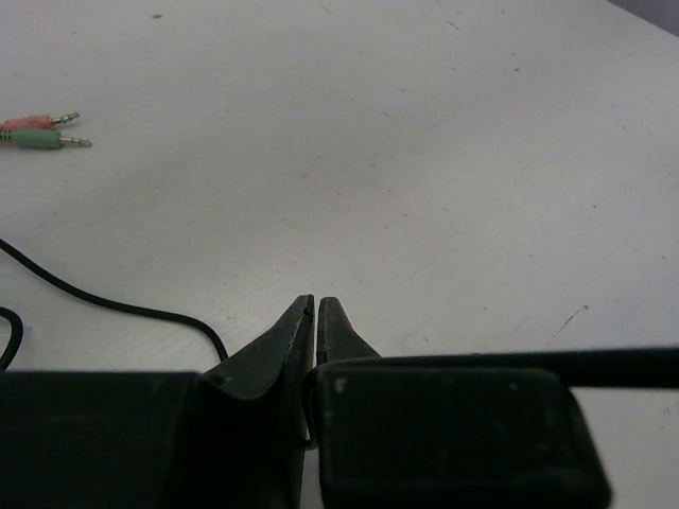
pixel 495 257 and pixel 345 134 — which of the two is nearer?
pixel 495 257

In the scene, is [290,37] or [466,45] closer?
[290,37]

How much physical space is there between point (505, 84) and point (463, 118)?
58 mm

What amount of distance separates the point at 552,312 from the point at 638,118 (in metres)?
0.192

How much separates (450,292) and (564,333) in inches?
2.15

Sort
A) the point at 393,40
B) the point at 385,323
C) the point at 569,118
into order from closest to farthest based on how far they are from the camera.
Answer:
the point at 385,323 < the point at 569,118 < the point at 393,40

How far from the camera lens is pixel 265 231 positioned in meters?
0.203

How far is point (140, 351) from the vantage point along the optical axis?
0.165 metres

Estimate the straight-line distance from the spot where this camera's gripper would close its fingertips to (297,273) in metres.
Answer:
0.045

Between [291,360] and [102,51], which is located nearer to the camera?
[291,360]

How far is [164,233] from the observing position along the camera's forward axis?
196mm

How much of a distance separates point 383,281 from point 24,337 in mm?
150

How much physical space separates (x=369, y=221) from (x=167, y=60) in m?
0.176

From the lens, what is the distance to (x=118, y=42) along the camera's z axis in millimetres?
274

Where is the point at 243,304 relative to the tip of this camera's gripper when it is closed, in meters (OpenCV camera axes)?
(-0.033, 0.003, 0.031)

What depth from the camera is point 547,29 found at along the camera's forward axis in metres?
0.347

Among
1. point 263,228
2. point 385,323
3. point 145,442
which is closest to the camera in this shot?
point 145,442

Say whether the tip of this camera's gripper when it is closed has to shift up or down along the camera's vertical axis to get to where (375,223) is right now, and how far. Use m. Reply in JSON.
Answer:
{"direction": "up", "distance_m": 0.035}

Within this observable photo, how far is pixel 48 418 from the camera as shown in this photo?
1.28 inches

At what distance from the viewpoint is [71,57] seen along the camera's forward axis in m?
0.260

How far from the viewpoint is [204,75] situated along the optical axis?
10.37 inches

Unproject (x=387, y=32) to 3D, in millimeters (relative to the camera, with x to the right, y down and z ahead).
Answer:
(43, -173, 316)

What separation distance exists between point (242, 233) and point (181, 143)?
0.234ft

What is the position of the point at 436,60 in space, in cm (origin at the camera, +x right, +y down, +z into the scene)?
(7.7, -14.4, 30.1)

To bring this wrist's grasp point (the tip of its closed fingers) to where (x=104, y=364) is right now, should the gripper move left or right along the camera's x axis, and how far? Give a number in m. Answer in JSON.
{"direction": "left", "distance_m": 0.083}

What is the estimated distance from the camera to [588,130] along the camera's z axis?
275 mm

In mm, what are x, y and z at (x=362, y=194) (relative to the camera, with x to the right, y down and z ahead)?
(16, -34, 222)
